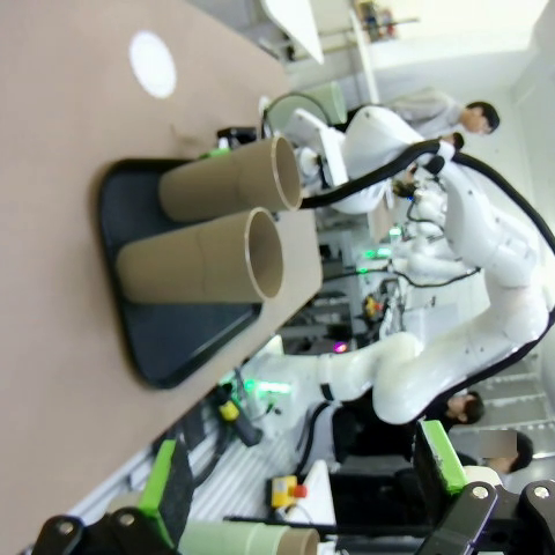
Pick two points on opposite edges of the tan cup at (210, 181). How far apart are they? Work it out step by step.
Real size ≈ 17.0 cm
Opposite edges: (159, 187), (297, 172)
Size in the image = √((297 - 159)² + (187 - 172)²) = 139 px
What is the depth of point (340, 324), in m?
2.431
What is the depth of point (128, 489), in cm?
57.6
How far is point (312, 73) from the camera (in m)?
3.509
